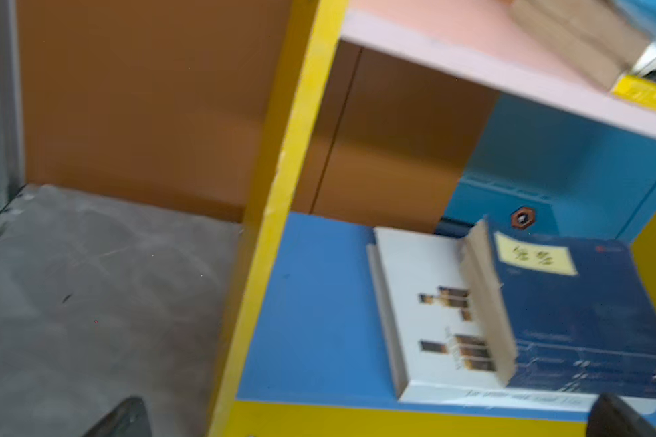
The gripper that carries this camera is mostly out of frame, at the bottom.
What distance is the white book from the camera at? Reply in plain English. Estimated at 37.6 centimetres.
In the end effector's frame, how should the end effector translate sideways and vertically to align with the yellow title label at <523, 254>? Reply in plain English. Shift 15.5 centimetres to the right and 18.7 centimetres down.
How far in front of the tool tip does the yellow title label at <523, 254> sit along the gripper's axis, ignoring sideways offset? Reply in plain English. That'd be 29.9 centimetres.
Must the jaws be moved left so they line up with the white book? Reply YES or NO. NO
